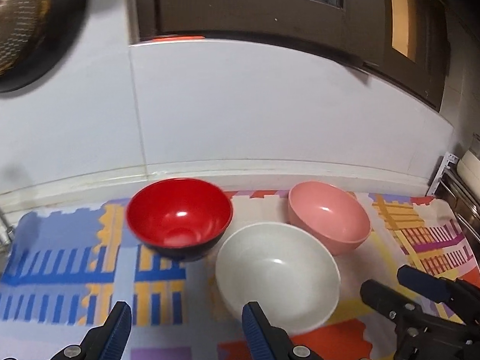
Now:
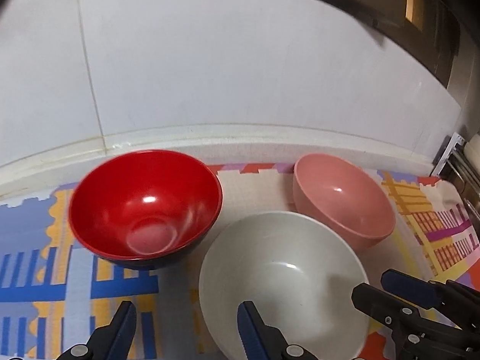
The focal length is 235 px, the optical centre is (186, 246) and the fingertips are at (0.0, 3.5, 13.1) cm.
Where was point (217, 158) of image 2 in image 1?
[232, 186]
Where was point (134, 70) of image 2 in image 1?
[172, 116]
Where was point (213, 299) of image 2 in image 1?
[225, 284]
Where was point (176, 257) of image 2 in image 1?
[199, 255]
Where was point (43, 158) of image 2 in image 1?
[95, 177]
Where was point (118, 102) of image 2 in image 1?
[159, 140]
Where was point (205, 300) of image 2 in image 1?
[219, 285]
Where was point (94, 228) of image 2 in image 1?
[142, 231]
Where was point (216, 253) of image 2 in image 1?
[227, 252]
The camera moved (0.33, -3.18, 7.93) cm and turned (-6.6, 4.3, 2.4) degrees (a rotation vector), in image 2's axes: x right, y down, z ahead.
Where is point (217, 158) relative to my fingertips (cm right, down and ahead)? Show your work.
Same point in image 1: (232, 186)
Lens distortion: small
Corrected for the turn = (232, 186) rotated by (6.6, -4.3, -2.4) degrees = (212, 155)
Disparity in x = 212 − 217 = -5 px, too small to triangulate
Depth ≈ 27.1 cm
Right of the camera ≈ 3.7 cm
Down from the camera ≈ -10.7 cm
From the fingertips = (right, down, depth) − fingertips = (3.7, -10.7, 27.1) − (0.0, 3.5, 13.1) = (3.7, -14.2, 14.0) cm
Between the fingers? no
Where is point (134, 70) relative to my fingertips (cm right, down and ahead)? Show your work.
Same point in image 1: (172, 116)
Lens distortion: too large to triangulate
Depth ≈ 18.2 cm
Right of the camera ≈ -5.2 cm
Down from the camera ≈ -17.5 cm
From the fingertips = (right, down, depth) − fingertips = (-5.2, -17.5, 18.2) − (0.0, 3.5, 13.1) = (-5.2, -21.0, 5.1) cm
Between the fingers? no
